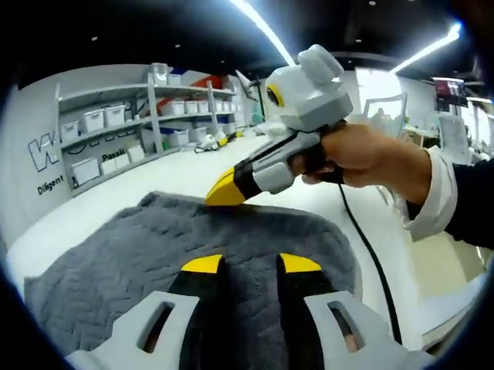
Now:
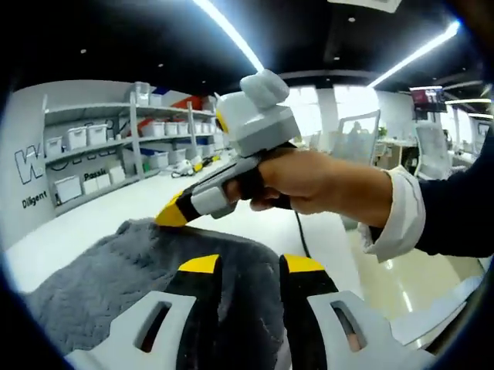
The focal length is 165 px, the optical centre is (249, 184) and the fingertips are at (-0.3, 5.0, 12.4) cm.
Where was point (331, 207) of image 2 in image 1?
[381, 181]
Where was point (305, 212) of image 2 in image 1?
[358, 185]
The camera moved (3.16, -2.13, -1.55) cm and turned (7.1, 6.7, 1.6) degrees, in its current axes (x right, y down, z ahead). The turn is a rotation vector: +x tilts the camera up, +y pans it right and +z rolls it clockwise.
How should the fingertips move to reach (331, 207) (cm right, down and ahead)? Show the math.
Same point in image 1: (381, 181)
Lens distortion: too large to triangulate
Depth ≈ 13.9 cm
Right of the camera ≈ 7.6 cm
Down from the camera ≈ 2.2 cm
Offset = (right, down, depth) - fingertips = (7.6, 2.2, 13.9) - (-0.3, 5.0, 12.4) = (7.9, -2.8, 1.5) cm
Between the fingers? no
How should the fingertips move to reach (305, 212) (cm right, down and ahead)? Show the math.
Same point in image 1: (358, 185)
Lens distortion: too large to triangulate
Depth ≈ 15.6 cm
Right of the camera ≈ 5.5 cm
Down from the camera ≈ 2.8 cm
Offset = (right, down, depth) - fingertips = (5.5, 2.8, 15.6) - (-0.3, 5.0, 12.4) = (5.8, -2.2, 3.2) cm
Between the fingers? no
